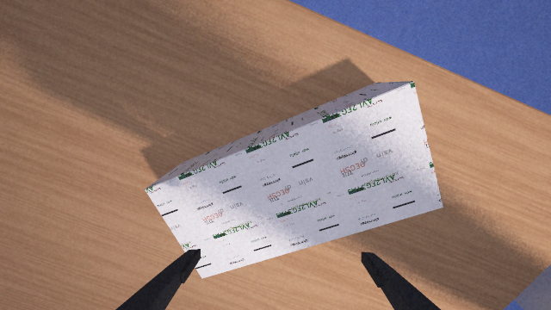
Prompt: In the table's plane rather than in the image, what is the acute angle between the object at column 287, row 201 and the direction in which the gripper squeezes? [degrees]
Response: approx. 23°

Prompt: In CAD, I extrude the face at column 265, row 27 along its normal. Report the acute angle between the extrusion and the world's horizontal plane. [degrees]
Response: approx. 90°

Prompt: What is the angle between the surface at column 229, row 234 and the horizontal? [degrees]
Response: approx. 0°

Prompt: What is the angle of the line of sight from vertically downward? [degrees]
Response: approx. 18°

